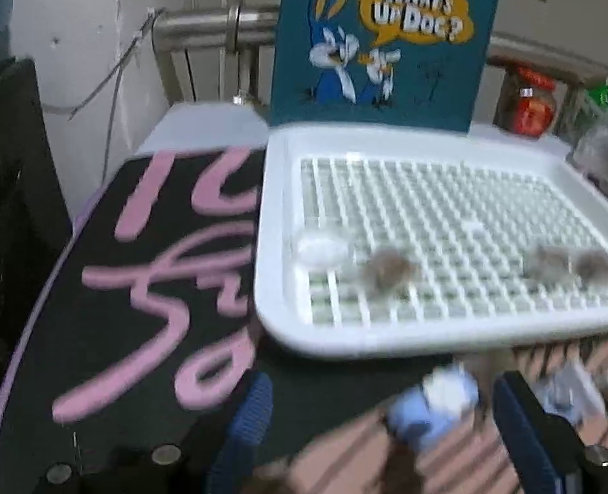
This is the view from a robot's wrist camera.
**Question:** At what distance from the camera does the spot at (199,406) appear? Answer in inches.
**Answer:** 7.1 inches.

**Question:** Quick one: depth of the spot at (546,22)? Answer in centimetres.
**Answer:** 132.9 centimetres.

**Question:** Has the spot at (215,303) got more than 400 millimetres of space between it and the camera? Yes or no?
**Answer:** No.

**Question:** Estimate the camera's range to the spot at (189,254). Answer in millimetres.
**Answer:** 269 millimetres.

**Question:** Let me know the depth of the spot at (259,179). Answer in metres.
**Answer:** 0.349 metres.

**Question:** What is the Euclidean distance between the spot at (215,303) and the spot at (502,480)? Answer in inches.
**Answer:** 7.3 inches.

